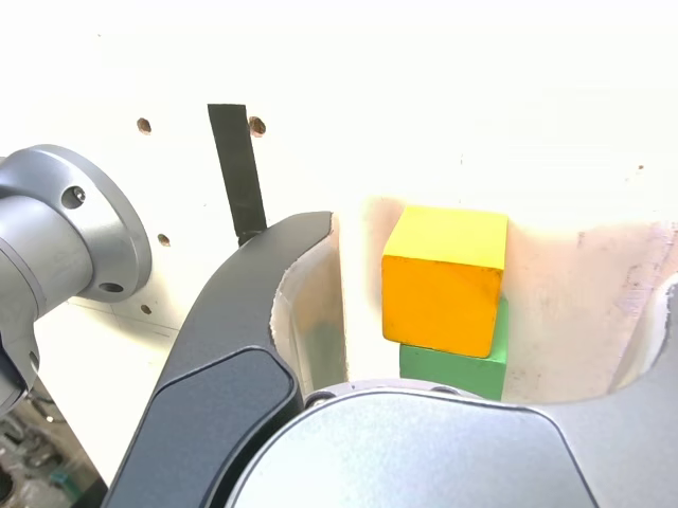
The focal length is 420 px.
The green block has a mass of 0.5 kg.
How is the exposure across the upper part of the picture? Very bright and overexposed
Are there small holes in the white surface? Yes, there are.
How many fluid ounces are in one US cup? 8 fluid ounces
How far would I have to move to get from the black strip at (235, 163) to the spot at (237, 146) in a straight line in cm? Around 0.9 centimeters.
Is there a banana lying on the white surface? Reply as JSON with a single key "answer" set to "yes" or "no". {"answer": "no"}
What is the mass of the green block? The green block has a mass of 0.5 kg.
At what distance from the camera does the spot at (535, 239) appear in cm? The depth is 16.1 centimeters.
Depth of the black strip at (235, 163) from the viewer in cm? It's about 19.5 centimeters away.
